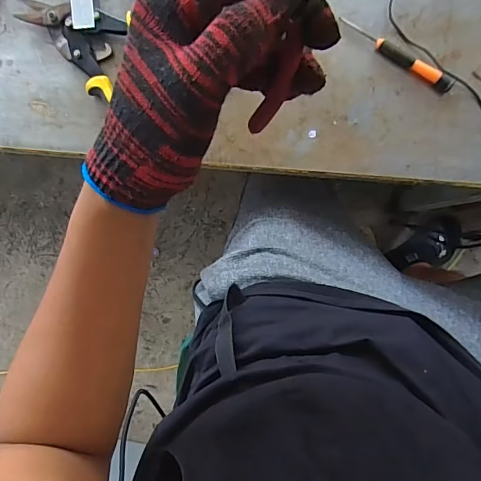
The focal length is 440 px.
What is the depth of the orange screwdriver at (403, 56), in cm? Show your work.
Opposite edges: (340, 18), (451, 89)
True size across the view ≈ 14.7 cm
Size in pixels = √((451 - 340)² + (89 - 18)²) = 132 px
Distance = focal length × true size / size in pixels = 440 × 14.7 / 132 = 49.0 cm
